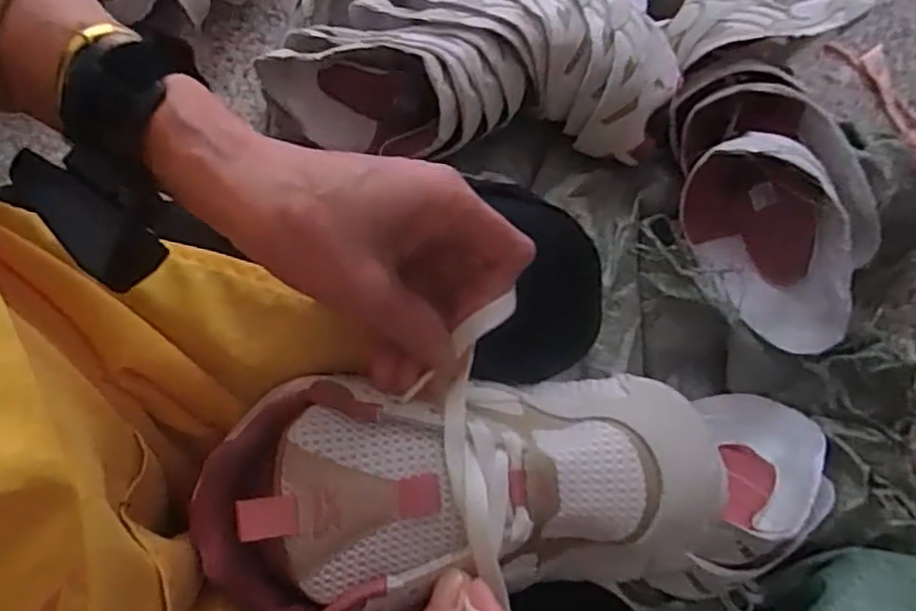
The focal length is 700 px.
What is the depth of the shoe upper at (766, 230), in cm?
64.0
